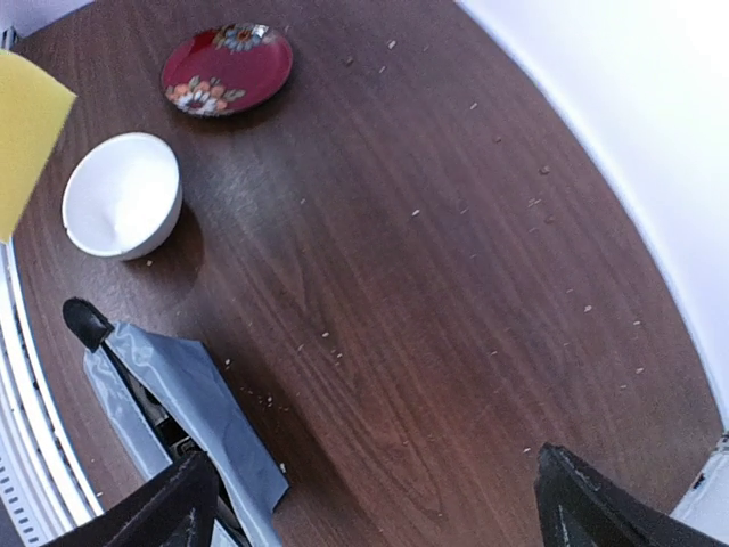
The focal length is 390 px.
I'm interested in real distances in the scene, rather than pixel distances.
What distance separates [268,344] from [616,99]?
519mm

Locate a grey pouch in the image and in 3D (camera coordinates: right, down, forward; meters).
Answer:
[187,400], at (-0.116, 0.082, 0.217)

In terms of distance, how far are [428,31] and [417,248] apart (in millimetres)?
340

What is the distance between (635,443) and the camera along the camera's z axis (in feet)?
1.17

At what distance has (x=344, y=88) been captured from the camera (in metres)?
0.42

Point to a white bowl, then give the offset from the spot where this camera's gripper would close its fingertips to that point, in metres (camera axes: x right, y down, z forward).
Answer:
[80, 181], offset (-0.268, -0.136, 0.187)

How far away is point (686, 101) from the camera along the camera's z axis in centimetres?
32.4

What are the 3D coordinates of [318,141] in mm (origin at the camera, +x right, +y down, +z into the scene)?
(-55, -136, 392)

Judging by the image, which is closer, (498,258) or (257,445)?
(257,445)

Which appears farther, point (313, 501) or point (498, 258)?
point (498, 258)

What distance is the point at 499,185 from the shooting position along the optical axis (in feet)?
1.36

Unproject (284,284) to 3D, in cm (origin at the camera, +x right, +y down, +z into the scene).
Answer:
(-7.8, 1.2, 34.4)

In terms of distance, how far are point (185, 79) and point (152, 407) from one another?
0.36 metres

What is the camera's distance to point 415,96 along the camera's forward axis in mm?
433

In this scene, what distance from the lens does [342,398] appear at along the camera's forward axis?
32.4 cm

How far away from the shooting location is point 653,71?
1.123 feet

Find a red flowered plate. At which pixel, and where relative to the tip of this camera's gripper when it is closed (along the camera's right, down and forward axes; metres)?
[226,66], offset (-0.174, -0.298, 0.303)

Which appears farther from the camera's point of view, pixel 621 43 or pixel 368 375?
pixel 621 43

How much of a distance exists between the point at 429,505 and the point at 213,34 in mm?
579

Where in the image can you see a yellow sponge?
(24, 113)

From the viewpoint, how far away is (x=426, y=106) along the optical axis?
1.413ft
